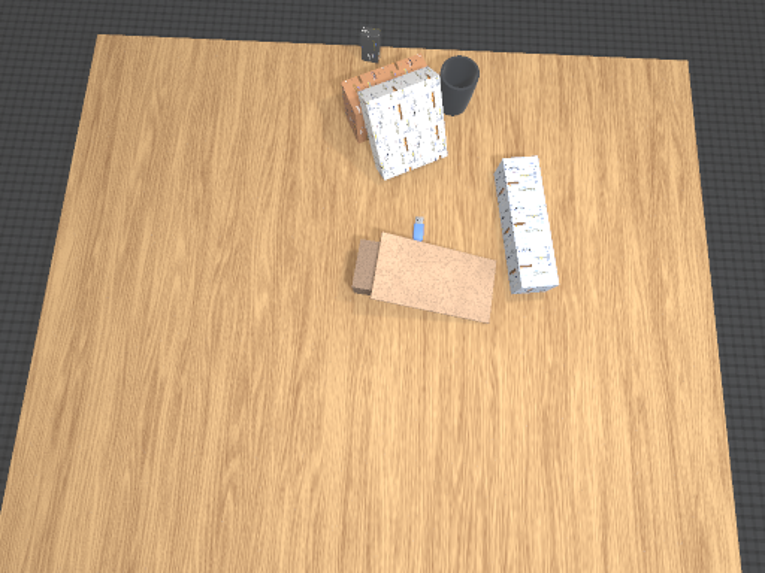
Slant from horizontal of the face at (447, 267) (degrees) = 16
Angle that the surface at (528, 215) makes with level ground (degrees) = 0
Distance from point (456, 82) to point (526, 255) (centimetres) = 31.9
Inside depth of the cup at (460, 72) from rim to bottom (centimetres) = 6.7
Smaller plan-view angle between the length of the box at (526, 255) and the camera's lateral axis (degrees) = 85
